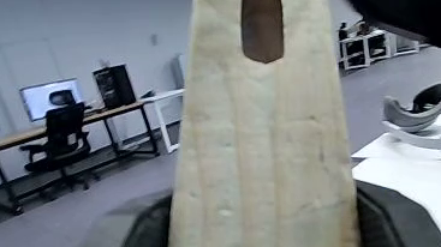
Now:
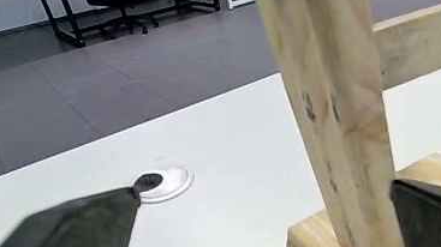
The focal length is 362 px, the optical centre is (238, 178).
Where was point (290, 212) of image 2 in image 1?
out of view
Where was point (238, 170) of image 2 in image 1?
out of view
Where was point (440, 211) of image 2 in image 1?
on the gripper
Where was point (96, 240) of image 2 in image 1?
on the gripper
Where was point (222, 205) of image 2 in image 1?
out of view
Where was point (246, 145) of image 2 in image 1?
out of view
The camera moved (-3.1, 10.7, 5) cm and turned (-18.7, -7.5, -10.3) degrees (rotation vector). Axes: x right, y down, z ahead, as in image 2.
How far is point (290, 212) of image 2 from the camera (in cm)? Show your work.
Match in image 1: out of view, so can't triangulate
Depth ≈ 29.7 cm
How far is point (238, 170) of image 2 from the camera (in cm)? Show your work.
Match in image 1: out of view, so can't triangulate
Depth ≈ 35.3 cm
